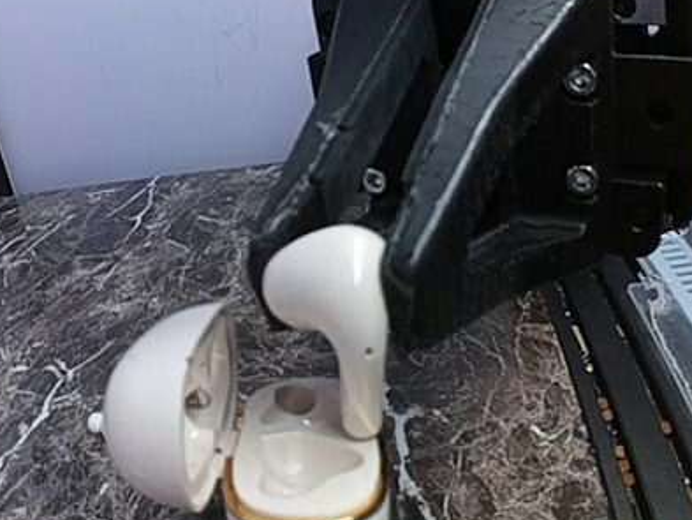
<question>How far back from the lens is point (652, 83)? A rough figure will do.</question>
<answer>Point (652, 83) lies at roughly 5 inches from the camera.</answer>
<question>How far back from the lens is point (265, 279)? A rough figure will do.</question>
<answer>Point (265, 279) lies at roughly 3 inches from the camera.</answer>
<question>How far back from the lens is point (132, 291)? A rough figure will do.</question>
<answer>Point (132, 291) lies at roughly 19 inches from the camera.</answer>
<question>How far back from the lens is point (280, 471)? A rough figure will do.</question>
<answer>Point (280, 471) lies at roughly 3 inches from the camera.</answer>
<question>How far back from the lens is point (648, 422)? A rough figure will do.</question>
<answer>Point (648, 422) lies at roughly 11 inches from the camera.</answer>
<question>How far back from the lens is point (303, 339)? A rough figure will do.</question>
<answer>Point (303, 339) lies at roughly 16 inches from the camera.</answer>
